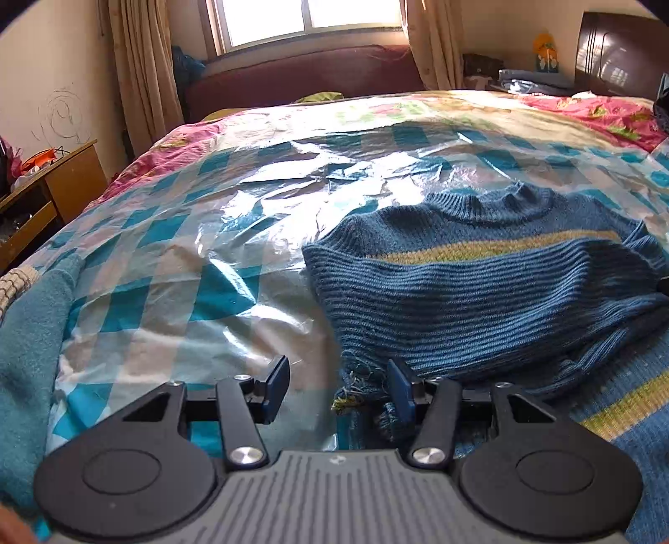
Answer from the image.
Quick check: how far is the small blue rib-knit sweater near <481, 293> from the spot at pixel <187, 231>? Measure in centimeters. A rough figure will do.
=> 29 centimetres
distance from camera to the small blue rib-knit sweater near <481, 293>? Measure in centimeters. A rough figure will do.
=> 18 centimetres
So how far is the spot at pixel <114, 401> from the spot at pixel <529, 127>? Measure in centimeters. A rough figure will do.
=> 88 centimetres
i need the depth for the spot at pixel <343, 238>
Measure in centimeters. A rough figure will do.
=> 25 centimetres
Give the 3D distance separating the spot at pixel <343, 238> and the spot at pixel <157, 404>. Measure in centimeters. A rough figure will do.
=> 20 centimetres
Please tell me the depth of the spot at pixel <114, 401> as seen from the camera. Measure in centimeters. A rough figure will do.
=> 17 centimetres
